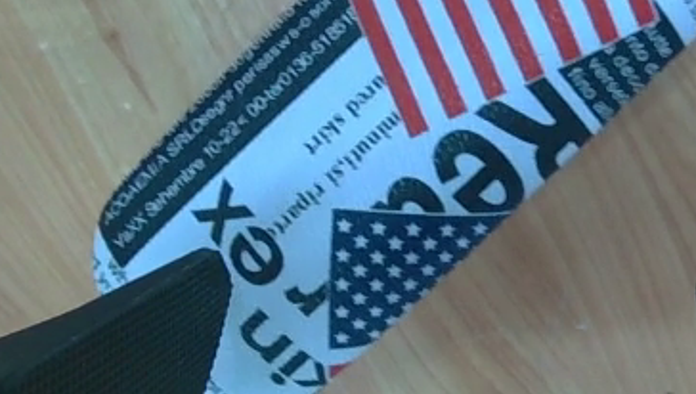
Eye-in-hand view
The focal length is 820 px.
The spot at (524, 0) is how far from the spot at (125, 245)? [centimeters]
9.1
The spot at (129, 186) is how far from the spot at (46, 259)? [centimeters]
4.6
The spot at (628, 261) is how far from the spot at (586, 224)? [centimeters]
1.3
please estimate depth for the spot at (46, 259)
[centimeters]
20.9
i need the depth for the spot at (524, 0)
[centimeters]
14.8
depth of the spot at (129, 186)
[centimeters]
17.5
